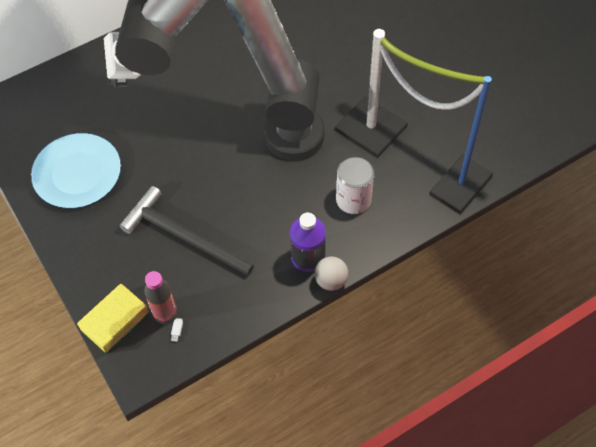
How far off is the hammer @ x=180, y=232 from point x=81, y=172 (meters)?
0.28m
Can you estimate how far the bottle @ x=160, y=298 is from the sponge @ x=114, y=318 (meters)?
0.12m
From where the camera stands, is the bottle @ x=160, y=298 or point x=90, y=139 closer?
The bottle @ x=160, y=298
